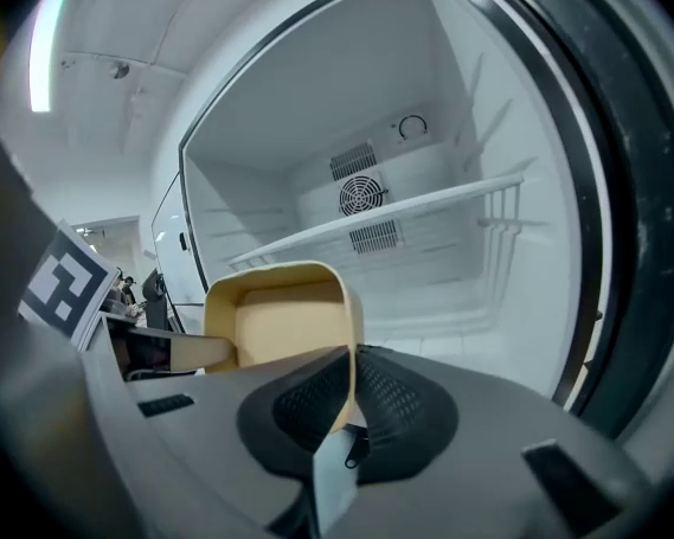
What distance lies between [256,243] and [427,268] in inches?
12.18

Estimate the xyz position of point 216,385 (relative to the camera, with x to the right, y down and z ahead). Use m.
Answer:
(-0.048, 0.045, 0.057)

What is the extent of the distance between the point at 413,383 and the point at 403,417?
0.02 m

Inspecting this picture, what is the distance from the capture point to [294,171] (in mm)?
345

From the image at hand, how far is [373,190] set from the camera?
296mm

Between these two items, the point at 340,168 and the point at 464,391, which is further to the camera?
the point at 340,168

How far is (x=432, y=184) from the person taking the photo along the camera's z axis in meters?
0.25

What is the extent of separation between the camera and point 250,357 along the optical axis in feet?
0.55

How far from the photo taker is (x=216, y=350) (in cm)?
13.9

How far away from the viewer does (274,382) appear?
0.215 ft

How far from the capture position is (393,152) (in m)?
0.26

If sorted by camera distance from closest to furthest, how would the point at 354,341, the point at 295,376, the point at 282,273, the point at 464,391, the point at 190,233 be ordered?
1. the point at 464,391
2. the point at 295,376
3. the point at 354,341
4. the point at 282,273
5. the point at 190,233

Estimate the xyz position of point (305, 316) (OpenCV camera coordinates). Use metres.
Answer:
(-0.028, 0.042, 0.155)

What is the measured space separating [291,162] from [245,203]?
0.12 m

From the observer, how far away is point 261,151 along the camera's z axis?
254 mm

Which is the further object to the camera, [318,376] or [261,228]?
[261,228]

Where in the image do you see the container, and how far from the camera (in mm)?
[282, 319], 162 mm

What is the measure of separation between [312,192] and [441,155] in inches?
9.86
